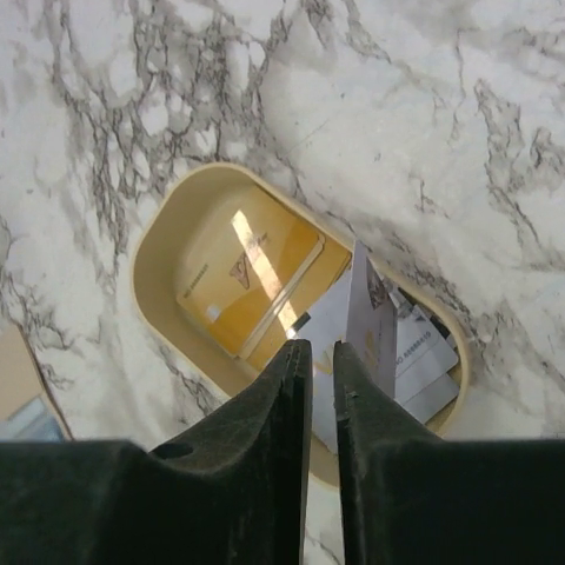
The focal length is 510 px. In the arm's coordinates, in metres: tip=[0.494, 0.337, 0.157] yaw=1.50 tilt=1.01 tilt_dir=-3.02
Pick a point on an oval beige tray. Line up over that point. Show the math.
Oval beige tray: pixel (217, 179)
Spot straight below the gripper: (393, 345)
Gap right in the picture ≈ -0.098 m
Gap up in the picture ≈ 0.092 m
Picture right, in the arm's axes = (cos(yaw), sin(yaw)) = (cos(1.50), sin(1.50)) = (0.071, 0.997)
Picture up, in the arm's axes = (-sin(yaw), cos(yaw)) = (-0.997, 0.071)
Move = gap right × picture right + gap up × picture up = -0.098 × (0.071, 0.997) + 0.092 × (-0.997, 0.071) = (-0.099, -0.091) m
Goal = tip + move = (0.494, 0.337) + (-0.099, -0.091) = (0.395, 0.246) m
Length of the move = √((-0.099)² + (-0.091)²) = 0.134 m
Already lined up (within 0.02 m)? 0.134 ≥ 0.02, so no
